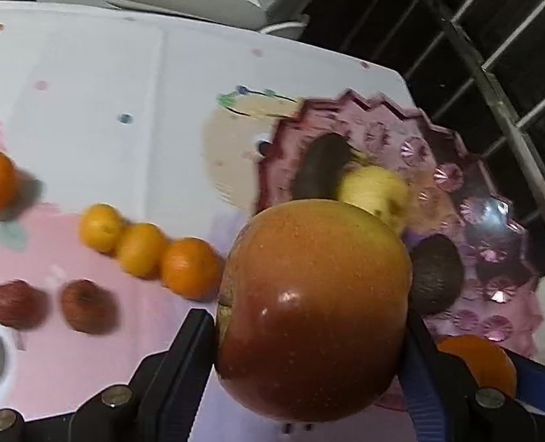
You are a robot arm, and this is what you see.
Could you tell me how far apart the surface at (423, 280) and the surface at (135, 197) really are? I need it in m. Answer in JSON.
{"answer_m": 0.228}
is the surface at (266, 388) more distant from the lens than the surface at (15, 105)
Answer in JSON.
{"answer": false}
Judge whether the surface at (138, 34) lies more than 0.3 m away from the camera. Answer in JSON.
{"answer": true}
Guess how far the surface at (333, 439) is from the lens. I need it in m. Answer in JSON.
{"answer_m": 0.258}
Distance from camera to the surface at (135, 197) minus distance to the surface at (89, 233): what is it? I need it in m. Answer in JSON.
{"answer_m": 0.052}
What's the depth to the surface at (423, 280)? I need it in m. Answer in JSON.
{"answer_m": 0.296}
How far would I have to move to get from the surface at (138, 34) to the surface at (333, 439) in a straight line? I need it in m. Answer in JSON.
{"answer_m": 0.415}
